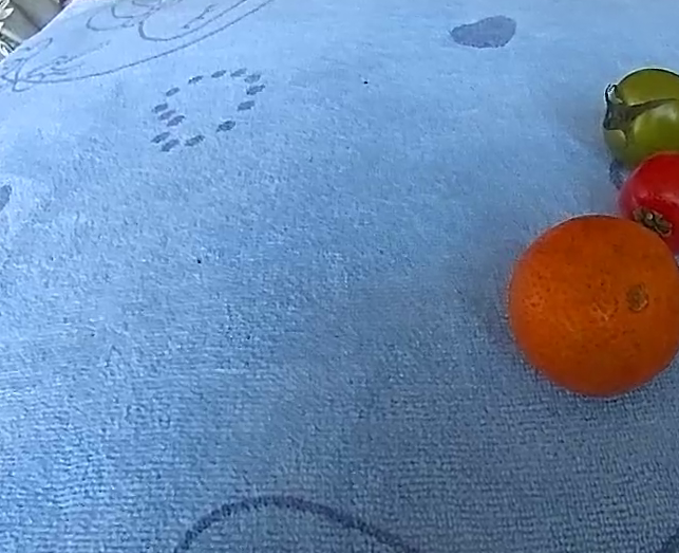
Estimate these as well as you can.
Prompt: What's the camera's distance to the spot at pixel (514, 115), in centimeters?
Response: 22.6 cm

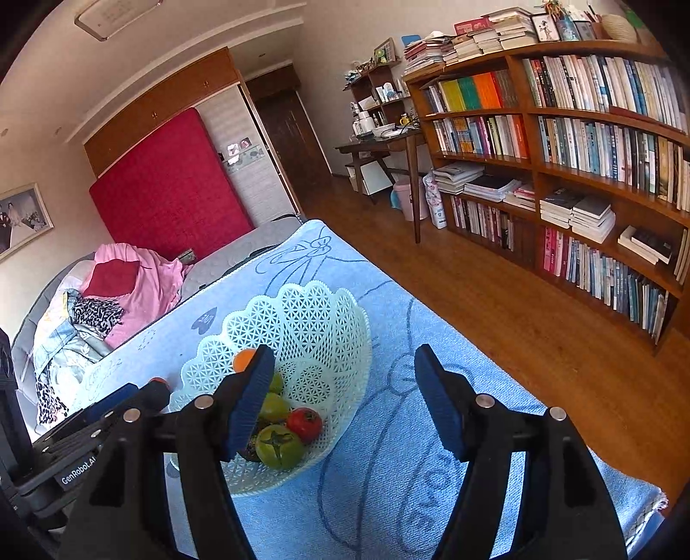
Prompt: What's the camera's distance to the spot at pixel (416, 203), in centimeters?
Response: 168.1 cm

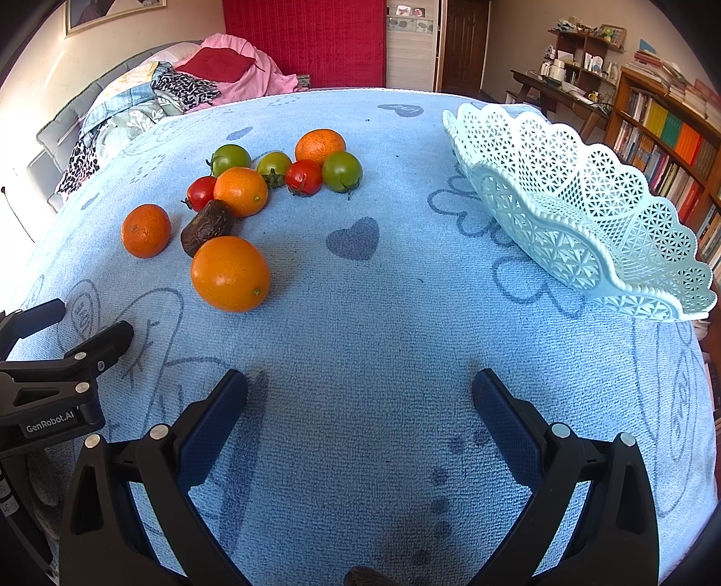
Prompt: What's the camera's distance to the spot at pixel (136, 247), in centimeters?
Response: 14.2 cm

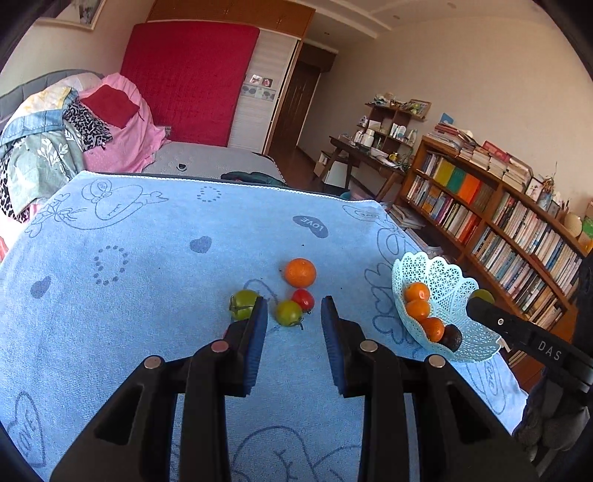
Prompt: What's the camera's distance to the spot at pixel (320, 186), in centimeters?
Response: 302.4 cm

